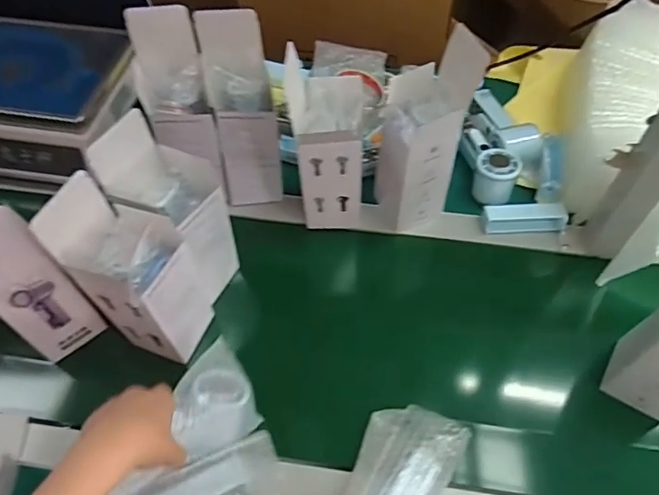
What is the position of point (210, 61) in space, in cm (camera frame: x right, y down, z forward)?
(-13.7, -21.4, 61.4)

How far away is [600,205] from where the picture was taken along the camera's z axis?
65.8 cm

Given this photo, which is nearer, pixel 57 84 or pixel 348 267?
pixel 57 84

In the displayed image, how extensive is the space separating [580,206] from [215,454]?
52.2 cm

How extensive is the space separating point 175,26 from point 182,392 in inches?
15.59

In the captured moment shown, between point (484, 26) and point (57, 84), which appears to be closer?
point (57, 84)

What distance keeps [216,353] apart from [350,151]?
267mm

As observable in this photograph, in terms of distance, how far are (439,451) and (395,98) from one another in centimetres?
37.7

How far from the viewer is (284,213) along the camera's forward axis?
0.772 metres

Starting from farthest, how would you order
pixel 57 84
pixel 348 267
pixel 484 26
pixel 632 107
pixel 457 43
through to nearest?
pixel 484 26
pixel 348 267
pixel 57 84
pixel 632 107
pixel 457 43

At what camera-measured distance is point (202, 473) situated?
0.511 metres

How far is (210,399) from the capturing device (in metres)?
0.517

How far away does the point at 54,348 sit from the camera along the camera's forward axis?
608 millimetres

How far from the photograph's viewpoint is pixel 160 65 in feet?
2.001

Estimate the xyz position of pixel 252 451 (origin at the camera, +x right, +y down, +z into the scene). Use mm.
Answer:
(-76, 202, 529)

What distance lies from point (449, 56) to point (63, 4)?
762mm

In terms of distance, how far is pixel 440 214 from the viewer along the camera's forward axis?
27.78 inches

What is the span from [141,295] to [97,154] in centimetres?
13.6

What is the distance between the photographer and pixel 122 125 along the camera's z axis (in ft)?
1.651

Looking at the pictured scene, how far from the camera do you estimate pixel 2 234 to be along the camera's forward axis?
0.469m

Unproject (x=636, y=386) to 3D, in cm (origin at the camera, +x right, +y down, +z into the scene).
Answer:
(31.6, 14.3, 55.2)

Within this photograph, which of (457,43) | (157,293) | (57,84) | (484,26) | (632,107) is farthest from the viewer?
(484,26)

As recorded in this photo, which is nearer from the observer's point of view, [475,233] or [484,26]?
[475,233]
